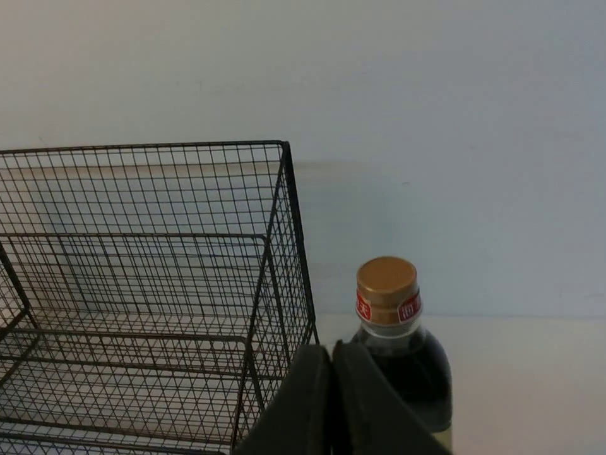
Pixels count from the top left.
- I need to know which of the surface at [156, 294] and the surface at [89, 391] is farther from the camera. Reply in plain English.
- The surface at [156, 294], it's more distant.
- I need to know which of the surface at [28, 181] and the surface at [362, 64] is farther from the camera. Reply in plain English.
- The surface at [28, 181], it's more distant.
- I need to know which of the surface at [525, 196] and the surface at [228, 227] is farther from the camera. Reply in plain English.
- The surface at [228, 227], it's more distant.
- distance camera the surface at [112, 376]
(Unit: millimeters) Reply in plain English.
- That's 633mm.
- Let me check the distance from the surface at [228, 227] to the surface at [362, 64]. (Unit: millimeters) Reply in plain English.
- I get 236mm.
